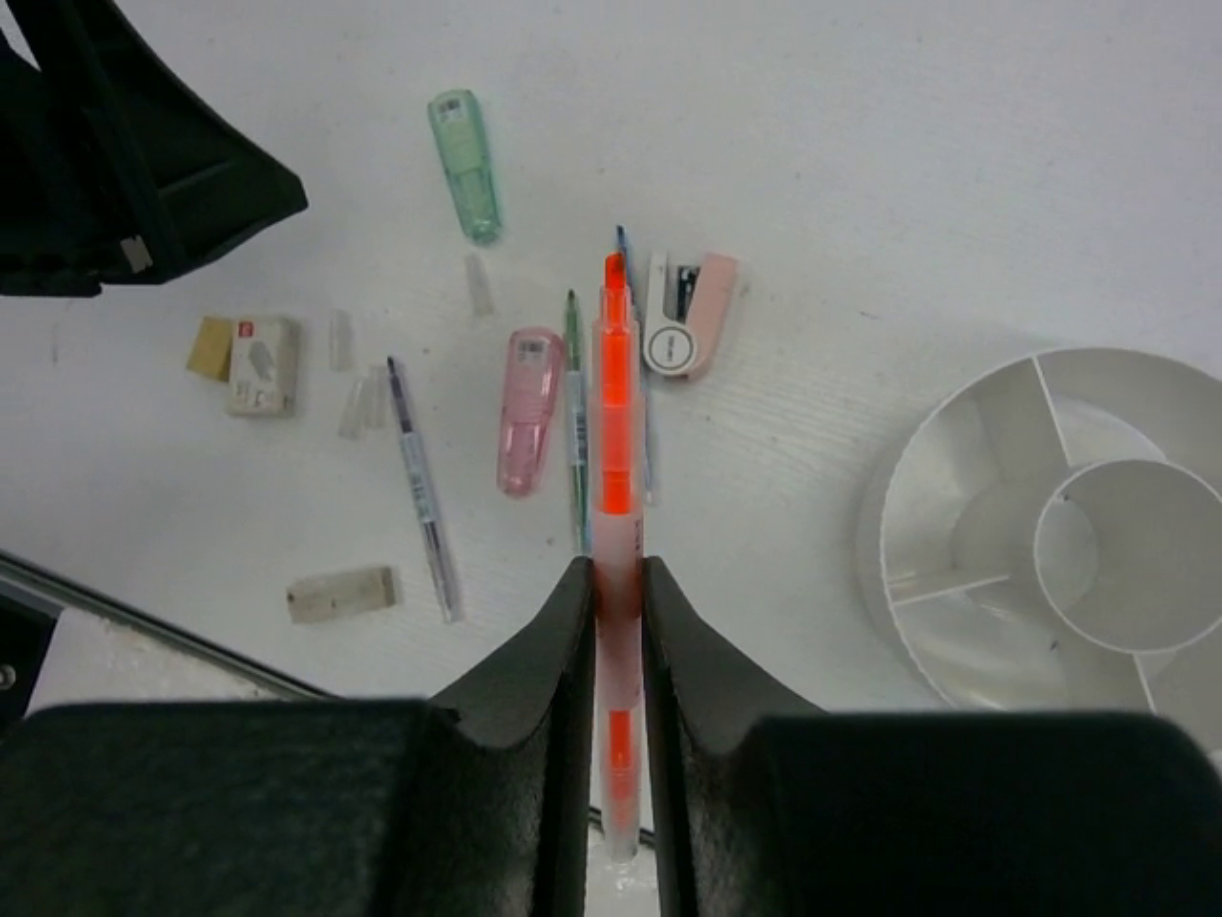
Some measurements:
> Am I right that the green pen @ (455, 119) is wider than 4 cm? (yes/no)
No
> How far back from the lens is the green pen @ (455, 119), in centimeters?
I'd estimate 39.9 cm.
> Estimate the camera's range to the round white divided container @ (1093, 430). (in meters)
About 0.316 m from the camera.
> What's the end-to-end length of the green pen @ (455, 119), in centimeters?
8.5 cm end to end.
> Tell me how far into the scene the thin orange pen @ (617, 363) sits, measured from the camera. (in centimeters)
13.1 cm, roughly.
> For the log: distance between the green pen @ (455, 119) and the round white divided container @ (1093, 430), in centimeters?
34.6 cm or so.
